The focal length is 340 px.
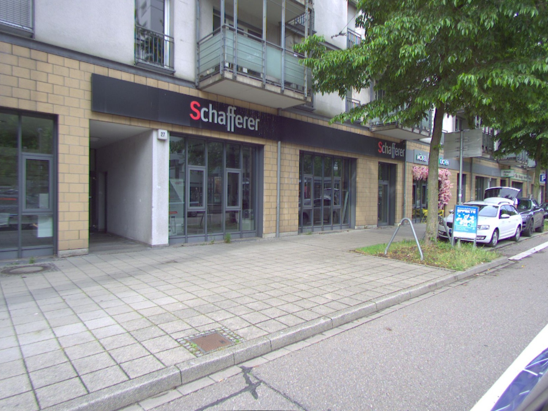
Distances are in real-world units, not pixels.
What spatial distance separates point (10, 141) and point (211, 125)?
679 cm

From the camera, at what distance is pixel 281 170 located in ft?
38.0

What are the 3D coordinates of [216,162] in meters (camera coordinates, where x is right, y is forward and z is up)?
(-3.37, 19.79, 2.41)

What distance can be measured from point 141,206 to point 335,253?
5.29 m

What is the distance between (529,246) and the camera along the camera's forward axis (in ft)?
39.3

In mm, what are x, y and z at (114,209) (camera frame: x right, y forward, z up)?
(-5212, 10883, -129)

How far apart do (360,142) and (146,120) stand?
9.08 m

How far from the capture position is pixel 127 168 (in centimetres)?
993

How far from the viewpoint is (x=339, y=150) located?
1368 cm

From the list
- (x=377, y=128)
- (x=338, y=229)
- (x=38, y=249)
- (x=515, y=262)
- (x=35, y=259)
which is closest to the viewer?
(x=35, y=259)

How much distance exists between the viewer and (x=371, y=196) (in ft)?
50.5

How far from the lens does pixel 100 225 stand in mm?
12316

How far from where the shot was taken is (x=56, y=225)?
7351 mm

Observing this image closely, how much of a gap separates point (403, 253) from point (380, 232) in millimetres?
5008

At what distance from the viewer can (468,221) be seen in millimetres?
9766

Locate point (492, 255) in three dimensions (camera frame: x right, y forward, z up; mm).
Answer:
(5621, 9010, -1238)

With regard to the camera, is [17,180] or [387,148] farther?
[387,148]

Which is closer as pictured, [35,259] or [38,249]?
[35,259]

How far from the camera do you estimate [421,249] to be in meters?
9.10

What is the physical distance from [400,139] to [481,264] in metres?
10.2

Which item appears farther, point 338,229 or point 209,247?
point 338,229

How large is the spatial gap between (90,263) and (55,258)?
40.6 inches

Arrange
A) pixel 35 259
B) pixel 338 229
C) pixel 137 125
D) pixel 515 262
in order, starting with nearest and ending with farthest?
pixel 35 259
pixel 137 125
pixel 515 262
pixel 338 229
